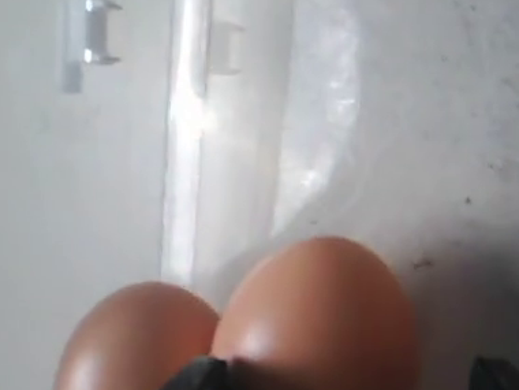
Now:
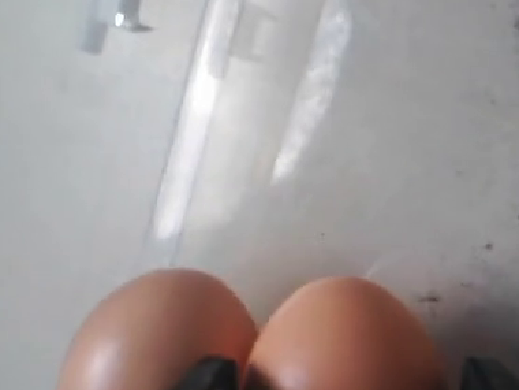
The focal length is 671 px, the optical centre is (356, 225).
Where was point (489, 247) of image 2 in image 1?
[468, 200]
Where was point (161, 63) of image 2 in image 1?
[143, 92]
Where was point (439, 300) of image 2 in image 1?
[432, 263]
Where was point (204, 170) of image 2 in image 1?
[199, 184]
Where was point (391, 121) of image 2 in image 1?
[355, 99]
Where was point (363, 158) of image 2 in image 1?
[337, 140]
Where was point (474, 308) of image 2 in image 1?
[466, 263]
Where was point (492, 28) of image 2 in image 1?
out of view
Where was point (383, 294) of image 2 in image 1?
[360, 261]
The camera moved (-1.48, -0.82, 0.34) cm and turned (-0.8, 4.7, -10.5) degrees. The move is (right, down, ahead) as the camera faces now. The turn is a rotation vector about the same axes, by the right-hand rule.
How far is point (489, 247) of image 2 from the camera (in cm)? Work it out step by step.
In image 1: (468, 200)
Lens distortion: small
Without the rotation = (468, 200) rotated by (0.8, -4.7, 10.5) degrees = (416, 207)
Parallax in x = 416 - 489 = -73 px
Pixels from centre = 416 - 356 = 60 px
Depth = (focal length * move right - pixels from centre * move ahead) / parallax = (671 * (-1.48) - 60 * 0.34) / (-73) = (-993.08 - 20.4) / (-73) = -1013.48 / (-73) = 13.9 cm
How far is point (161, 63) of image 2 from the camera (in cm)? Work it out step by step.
In image 1: (143, 92)
Lens distortion: small
Without the rotation = (143, 92) rotated by (0.8, -4.7, 10.5) degrees = (110, 35)
Parallax in x = 110 - 161 = -51 px
Pixels from centre = 110 - 356 = -246 px
Depth = (focal length * move right - pixels from centre * move ahead) / parallax = (671 * (-1.48) - (-246) * 0.34) / (-51) = (-993.08 - (-83.64)) / (-51) = -909.44 / (-51) = 17.8 cm
